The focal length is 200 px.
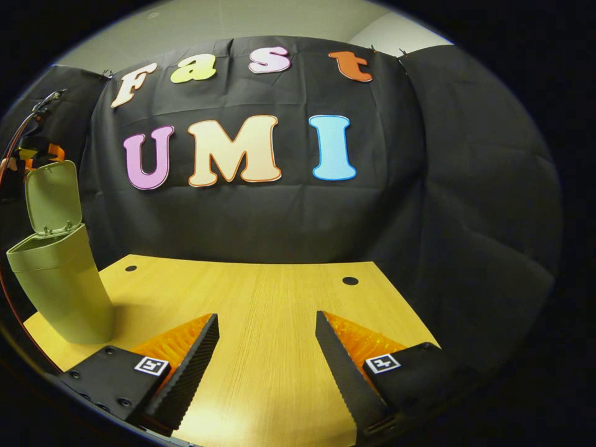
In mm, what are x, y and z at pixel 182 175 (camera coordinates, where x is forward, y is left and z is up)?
(696, 441, 230)

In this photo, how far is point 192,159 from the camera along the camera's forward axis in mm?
687

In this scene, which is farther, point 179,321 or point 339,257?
point 339,257

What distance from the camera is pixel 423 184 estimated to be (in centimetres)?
80.6

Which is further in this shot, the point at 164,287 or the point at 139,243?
the point at 139,243

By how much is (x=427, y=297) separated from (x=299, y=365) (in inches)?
31.30

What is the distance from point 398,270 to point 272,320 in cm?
70.1

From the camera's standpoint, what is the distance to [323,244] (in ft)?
2.617

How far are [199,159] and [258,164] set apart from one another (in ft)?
0.764

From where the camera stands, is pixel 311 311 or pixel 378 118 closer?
pixel 311 311

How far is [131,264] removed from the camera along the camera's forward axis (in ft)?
2.086

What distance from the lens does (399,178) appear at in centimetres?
76.5

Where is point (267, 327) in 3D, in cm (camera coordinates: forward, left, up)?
(40.3, 6.2, -26.5)

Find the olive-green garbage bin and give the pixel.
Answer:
[61,292]

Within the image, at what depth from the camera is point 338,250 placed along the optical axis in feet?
2.663

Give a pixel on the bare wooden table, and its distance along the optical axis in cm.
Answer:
(255, 292), 55.5 cm

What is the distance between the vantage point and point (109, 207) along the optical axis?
0.685 metres

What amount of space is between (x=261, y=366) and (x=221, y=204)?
0.636 m

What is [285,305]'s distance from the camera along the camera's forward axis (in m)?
0.500
